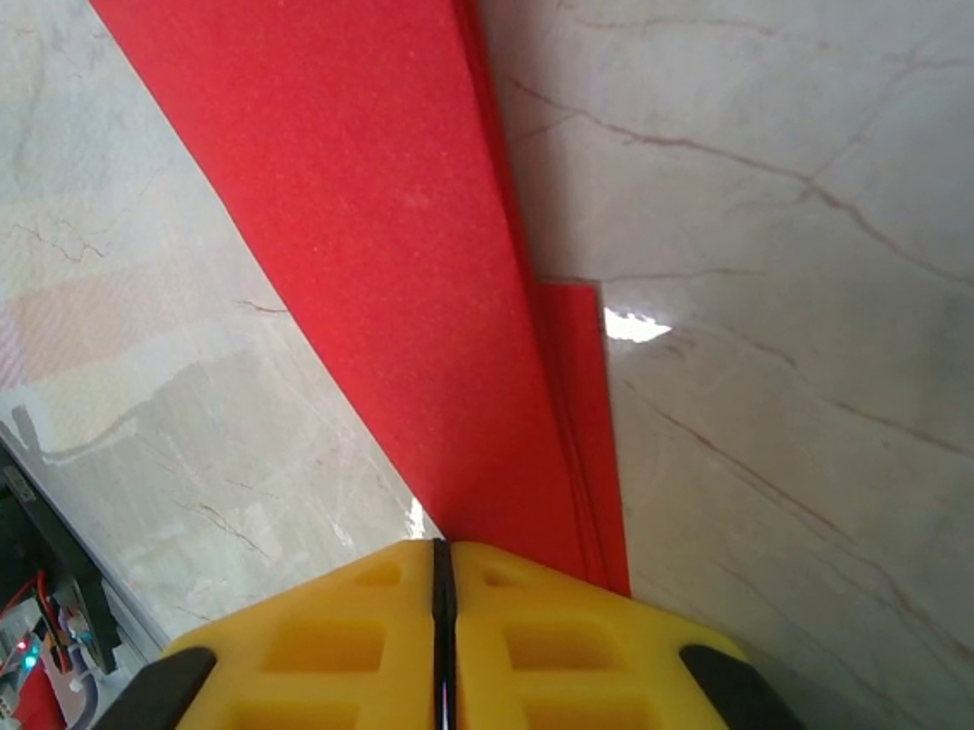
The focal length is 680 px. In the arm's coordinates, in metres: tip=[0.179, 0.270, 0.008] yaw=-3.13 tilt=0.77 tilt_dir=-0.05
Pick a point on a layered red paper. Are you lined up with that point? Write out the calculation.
Layered red paper: pixel (304, 43)
Spot straight below the gripper: (460, 564)
Error right in the image ≈ -0.018 m
Error up in the image ≈ 0.068 m
Image right, in the arm's axes = (cos(yaw), sin(yaw)) = (cos(-3.13), sin(-3.13)) = (-1.000, -0.012)
Image up, in the arm's axes = (-sin(yaw), cos(yaw)) = (0.012, -1.000)
Move = error right × image right + error up × image up = -0.018 × (-1.000, -0.012) + 0.068 × (0.012, -1.000) = (0.019, -0.068) m
Target = tip + move = (0.179, 0.270) + (0.019, -0.068) = (0.198, 0.202) m
Distance to move = √(0.019² + (-0.068)²) = 0.071 m
Lined up (within 0.02 m)? 0.071 ≥ 0.02, so no
